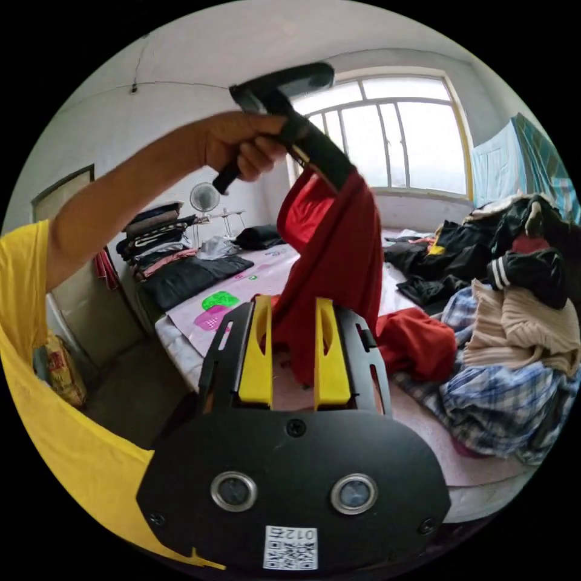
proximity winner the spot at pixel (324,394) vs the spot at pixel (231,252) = the spot at pixel (324,394)
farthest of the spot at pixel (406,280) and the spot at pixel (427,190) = the spot at pixel (427,190)
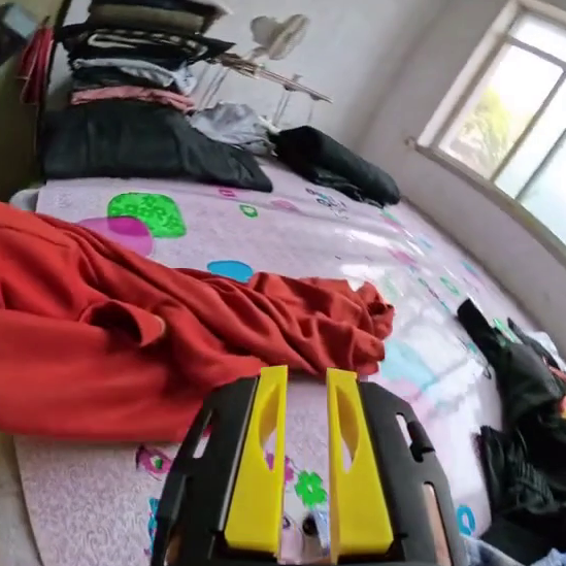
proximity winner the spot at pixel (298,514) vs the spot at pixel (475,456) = the spot at pixel (298,514)
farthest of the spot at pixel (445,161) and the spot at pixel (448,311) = the spot at pixel (445,161)
